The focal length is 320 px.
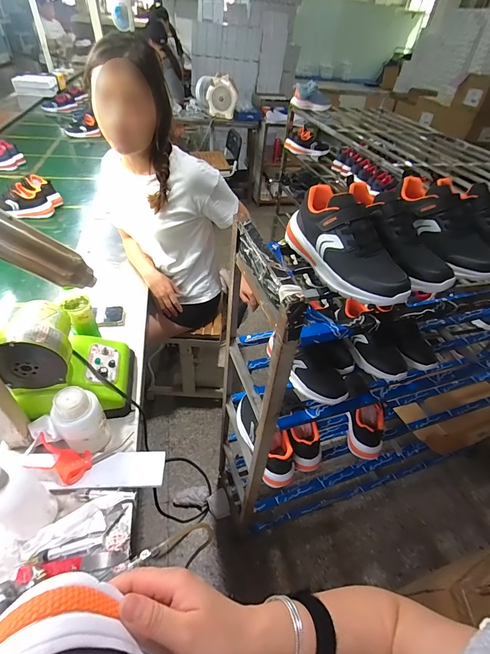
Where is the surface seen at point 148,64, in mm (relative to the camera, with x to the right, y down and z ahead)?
(-224, -612, 741)

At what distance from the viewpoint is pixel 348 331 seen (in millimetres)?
472

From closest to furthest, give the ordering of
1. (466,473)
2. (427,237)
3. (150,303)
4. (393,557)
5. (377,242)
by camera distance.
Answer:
(377,242)
(427,237)
(150,303)
(393,557)
(466,473)

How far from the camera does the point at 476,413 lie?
1166 mm

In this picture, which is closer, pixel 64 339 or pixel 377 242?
pixel 377 242

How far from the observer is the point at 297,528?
1.260 meters

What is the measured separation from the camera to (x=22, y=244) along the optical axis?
0.452 m

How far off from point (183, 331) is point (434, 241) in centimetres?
87.1

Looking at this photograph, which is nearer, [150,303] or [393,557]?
[150,303]

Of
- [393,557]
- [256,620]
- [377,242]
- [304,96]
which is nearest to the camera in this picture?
[256,620]

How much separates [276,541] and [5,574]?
0.958 m

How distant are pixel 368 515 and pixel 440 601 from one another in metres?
0.584

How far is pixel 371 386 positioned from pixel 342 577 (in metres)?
0.751

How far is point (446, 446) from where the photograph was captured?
3.931 ft

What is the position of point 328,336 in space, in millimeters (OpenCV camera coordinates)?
(124, 14, 469)

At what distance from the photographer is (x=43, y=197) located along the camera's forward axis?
141.5cm

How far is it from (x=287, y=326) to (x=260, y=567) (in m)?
1.129

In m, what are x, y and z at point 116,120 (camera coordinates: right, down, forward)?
(-0.310, -0.500, 0.771)

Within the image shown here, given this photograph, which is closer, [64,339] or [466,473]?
[64,339]

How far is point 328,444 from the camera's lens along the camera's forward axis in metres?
1.558

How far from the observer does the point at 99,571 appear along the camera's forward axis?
20.14 inches

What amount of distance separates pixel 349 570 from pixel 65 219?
1.916 meters

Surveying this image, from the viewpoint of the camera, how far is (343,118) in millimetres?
2201
